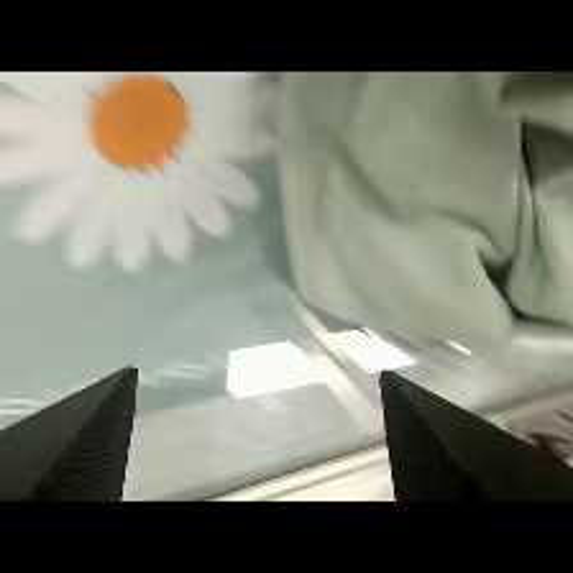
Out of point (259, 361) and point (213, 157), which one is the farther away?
point (259, 361)
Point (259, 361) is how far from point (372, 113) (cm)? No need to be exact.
13cm
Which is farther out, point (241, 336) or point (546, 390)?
point (546, 390)
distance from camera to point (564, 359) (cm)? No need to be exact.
41cm
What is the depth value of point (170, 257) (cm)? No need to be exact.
25cm
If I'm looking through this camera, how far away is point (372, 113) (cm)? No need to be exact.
28cm
